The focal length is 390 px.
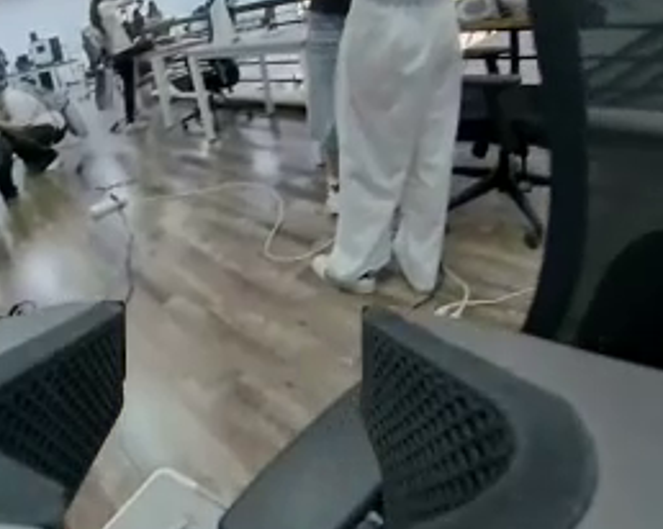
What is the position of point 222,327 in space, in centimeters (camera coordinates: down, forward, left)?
(22.2, 133.3, 35.5)

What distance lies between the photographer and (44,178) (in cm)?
254.8

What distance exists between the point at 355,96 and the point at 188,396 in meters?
0.975

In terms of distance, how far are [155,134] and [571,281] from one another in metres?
3.454

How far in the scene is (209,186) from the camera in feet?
7.217

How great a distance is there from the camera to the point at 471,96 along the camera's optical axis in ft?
4.392

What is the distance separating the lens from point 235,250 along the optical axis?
167.3 centimetres

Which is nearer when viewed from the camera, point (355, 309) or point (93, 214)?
point (355, 309)

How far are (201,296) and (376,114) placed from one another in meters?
0.915

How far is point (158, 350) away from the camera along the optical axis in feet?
4.092

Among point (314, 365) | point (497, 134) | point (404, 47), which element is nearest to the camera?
point (404, 47)

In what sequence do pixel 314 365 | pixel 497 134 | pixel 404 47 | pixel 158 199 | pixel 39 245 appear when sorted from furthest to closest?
pixel 158 199 > pixel 39 245 > pixel 497 134 > pixel 314 365 > pixel 404 47

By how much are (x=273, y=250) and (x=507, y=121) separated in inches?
40.08

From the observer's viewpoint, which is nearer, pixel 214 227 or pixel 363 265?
pixel 363 265

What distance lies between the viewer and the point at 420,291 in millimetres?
1397

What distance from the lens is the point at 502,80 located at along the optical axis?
3.824 feet

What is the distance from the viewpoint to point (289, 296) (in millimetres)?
1432

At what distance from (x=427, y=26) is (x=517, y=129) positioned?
638mm

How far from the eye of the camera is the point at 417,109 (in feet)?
3.343

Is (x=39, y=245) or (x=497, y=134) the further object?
(x=39, y=245)

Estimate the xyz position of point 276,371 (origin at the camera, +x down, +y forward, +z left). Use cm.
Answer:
(31.3, 118.7, 15.1)

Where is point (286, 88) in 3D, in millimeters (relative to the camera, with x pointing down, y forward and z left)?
(-1599, 3345, 375)

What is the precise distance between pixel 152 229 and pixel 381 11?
4.998 ft
